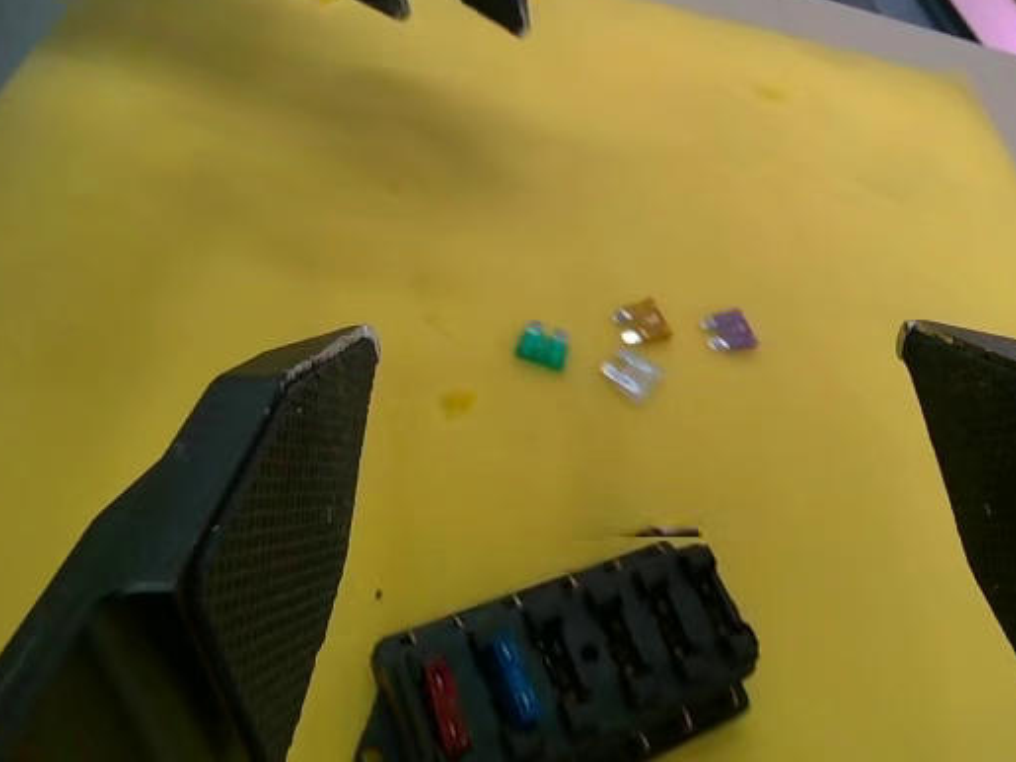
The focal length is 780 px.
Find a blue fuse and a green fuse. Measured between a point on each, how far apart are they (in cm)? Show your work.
Blue fuse: at (504, 662), depth: about 17.8 cm
Green fuse: at (543, 348), depth: about 27.1 cm
Gap across the image: about 6.5 cm
Depth gap = 27.1 - 17.8 = 9.3 cm
Total distance = sqrt(gap across the image^2 + depth gap^2) = sqrt(6.5^2 + 9.3^2) = 11.3 cm
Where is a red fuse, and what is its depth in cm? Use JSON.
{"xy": [438, 678], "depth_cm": 17.2}
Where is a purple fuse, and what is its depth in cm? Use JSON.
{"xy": [726, 328], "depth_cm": 30.6}
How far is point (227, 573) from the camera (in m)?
0.06
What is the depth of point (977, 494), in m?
0.09
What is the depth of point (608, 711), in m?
0.18
